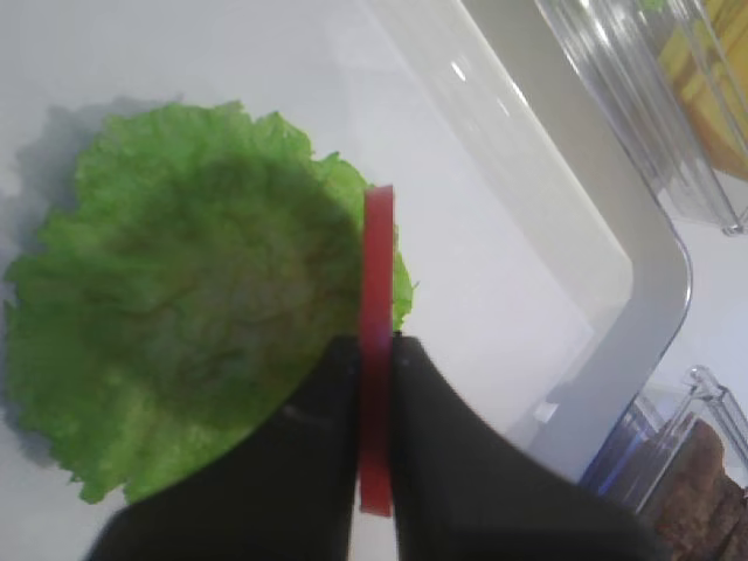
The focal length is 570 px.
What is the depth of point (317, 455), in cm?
7.2
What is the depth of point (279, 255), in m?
0.174
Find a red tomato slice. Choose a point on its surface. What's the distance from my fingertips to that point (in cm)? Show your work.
Where the fingertips would meet: pixel (375, 379), depth ≈ 12.2 cm
Red tomato slice: pixel (376, 352), depth ≈ 11.0 cm
Forward = object depth − fingertip depth = 11.0 − 12.2 = -1.2 cm
Right of the fingertips ≈ 0.0 cm
Down from the fingertips ≈ -0.8 cm
Total distance = √(forward² + right² + down²) = √((-1.2)² + 0.0² + (-0.8)²) = 1.4 cm
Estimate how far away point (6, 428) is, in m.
0.160
